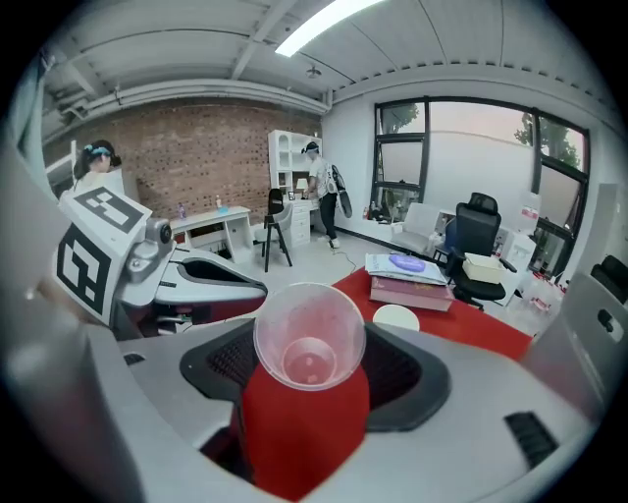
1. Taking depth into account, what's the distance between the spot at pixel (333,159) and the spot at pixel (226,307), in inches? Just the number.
129
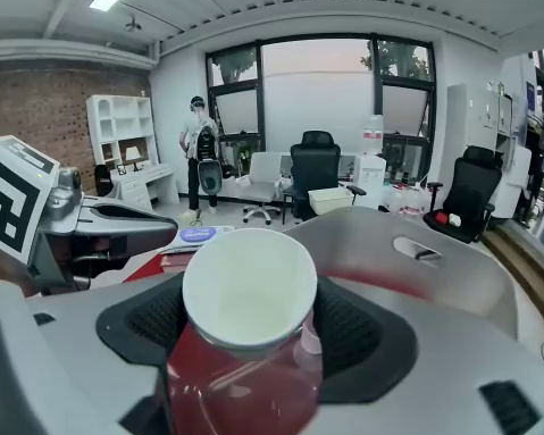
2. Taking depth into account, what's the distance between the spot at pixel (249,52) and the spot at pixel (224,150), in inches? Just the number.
66
